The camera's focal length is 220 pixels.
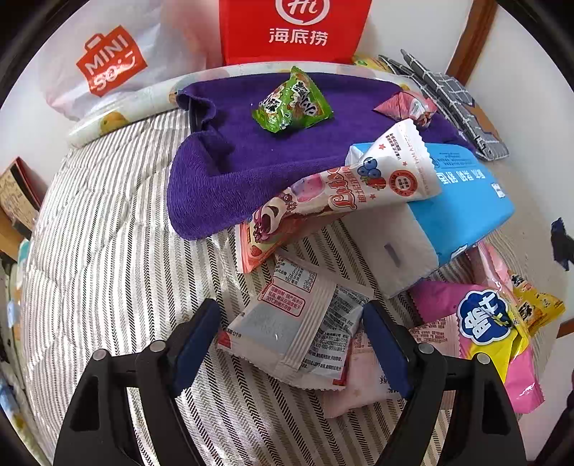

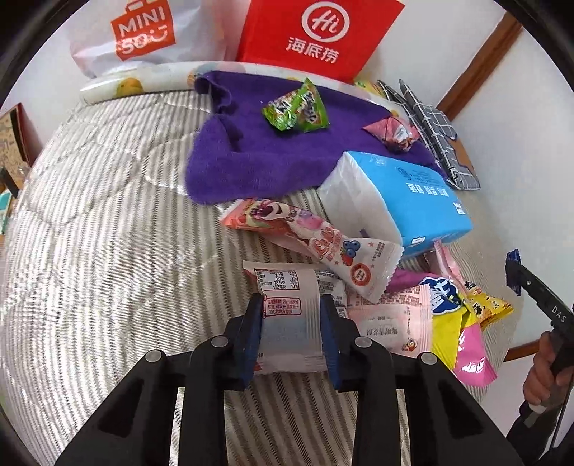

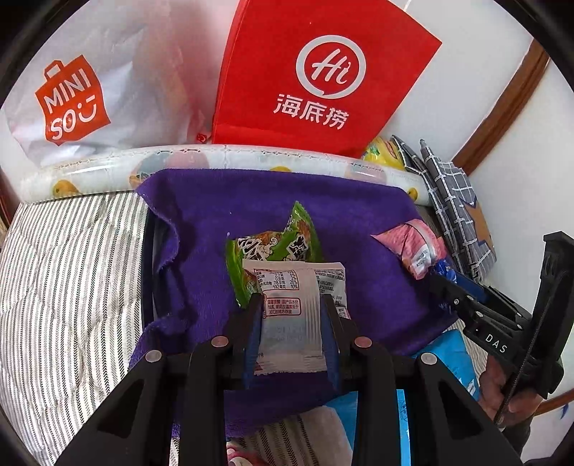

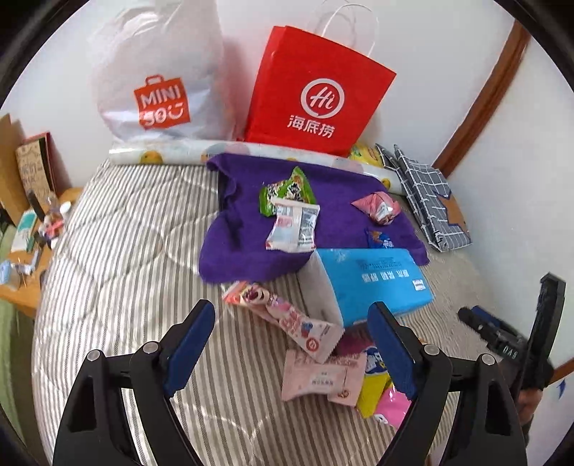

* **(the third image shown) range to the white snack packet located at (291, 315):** 11.3 centimeters
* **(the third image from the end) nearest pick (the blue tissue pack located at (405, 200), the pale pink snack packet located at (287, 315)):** the pale pink snack packet
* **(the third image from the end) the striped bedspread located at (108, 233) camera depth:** 11.9 centimeters
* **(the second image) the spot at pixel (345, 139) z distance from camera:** 27.5 centimeters
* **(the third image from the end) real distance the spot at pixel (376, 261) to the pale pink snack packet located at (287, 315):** 6.2 centimeters
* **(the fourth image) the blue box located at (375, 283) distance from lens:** 21.9 centimeters
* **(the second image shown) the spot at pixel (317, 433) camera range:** 10.0 centimeters
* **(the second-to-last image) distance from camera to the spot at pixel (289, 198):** 24.3 centimeters
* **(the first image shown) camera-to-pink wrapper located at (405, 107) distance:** 22.2 centimeters
